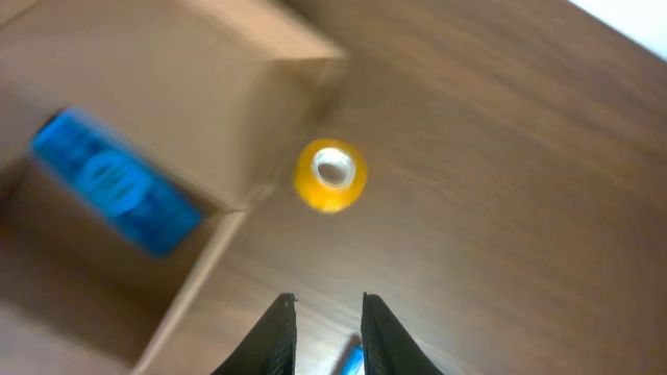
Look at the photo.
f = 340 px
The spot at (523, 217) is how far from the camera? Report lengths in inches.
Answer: 14.5 in
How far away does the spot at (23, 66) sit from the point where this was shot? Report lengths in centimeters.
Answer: 22.5 cm
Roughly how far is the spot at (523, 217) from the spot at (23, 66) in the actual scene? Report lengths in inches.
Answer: 17.9 in
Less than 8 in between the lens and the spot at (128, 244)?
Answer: no
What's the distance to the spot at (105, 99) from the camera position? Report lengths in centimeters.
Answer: 23.8 cm
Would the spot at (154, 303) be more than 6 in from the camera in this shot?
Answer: yes
